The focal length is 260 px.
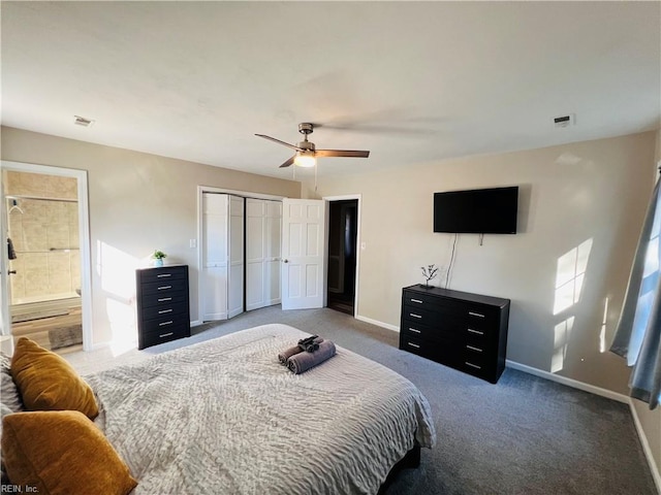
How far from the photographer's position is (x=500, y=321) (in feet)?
8.89

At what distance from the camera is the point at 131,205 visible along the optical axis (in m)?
3.43

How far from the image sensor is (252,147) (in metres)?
3.16

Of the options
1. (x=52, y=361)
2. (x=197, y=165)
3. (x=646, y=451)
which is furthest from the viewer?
(x=197, y=165)

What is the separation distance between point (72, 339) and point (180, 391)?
3118 mm

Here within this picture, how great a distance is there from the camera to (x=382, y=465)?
1.35m

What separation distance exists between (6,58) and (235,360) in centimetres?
227

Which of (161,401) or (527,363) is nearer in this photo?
(161,401)

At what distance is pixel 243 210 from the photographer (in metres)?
4.64

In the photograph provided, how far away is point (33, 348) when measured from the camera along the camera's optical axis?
1.35 meters

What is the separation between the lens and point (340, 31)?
1.27m

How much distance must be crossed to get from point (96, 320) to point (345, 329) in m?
3.24

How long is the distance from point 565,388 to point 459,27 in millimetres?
3374

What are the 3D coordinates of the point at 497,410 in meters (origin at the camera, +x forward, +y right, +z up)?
(2.33, 1.47, -1.44)

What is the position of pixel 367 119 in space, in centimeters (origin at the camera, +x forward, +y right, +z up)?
(227, 31, 110)

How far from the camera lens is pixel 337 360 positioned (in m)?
1.97

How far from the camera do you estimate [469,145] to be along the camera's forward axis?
292 centimetres

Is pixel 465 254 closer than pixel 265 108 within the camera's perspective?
No

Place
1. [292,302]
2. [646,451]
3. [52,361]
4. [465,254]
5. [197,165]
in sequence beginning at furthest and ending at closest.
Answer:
[292,302], [197,165], [465,254], [646,451], [52,361]

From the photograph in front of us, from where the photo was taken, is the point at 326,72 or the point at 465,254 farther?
the point at 465,254

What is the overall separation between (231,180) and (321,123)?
254 cm

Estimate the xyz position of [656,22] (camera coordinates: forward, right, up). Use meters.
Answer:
(1.16, 1.43, 0.99)

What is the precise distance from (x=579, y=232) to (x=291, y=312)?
13.4 ft
